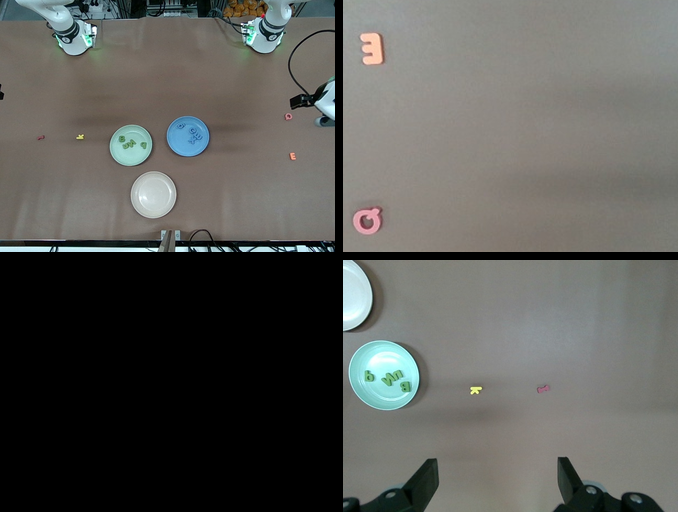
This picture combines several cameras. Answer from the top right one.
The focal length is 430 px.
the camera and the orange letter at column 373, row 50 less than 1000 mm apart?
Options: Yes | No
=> Yes
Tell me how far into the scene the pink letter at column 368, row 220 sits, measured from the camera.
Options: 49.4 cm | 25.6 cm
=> 49.4 cm
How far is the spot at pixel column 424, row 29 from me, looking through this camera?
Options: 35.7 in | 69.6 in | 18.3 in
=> 18.3 in
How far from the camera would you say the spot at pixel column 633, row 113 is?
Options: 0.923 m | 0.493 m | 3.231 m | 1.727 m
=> 0.493 m
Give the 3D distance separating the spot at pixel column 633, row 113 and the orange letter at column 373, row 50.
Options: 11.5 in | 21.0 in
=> 11.5 in
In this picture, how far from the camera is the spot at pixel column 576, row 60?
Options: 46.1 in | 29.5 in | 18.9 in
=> 18.9 in
